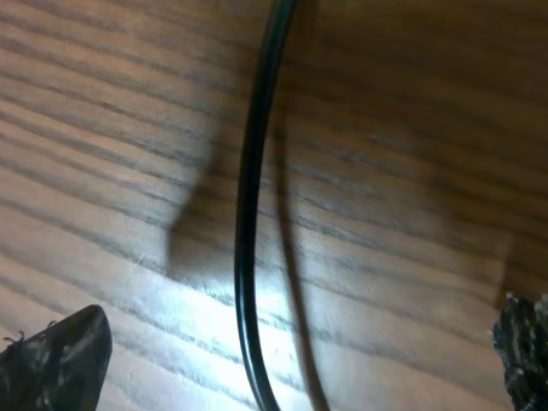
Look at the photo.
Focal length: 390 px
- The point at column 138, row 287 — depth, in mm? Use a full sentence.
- Seen from the camera, the point at column 138, row 287 lies at a depth of 121 mm.
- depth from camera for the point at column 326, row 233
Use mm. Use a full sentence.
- From where the picture was taken, the point at column 326, row 233 is about 105 mm away.
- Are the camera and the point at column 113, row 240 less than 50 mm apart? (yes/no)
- No
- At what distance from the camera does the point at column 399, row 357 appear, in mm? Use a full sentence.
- The camera is separated from the point at column 399, row 357 by 111 mm.
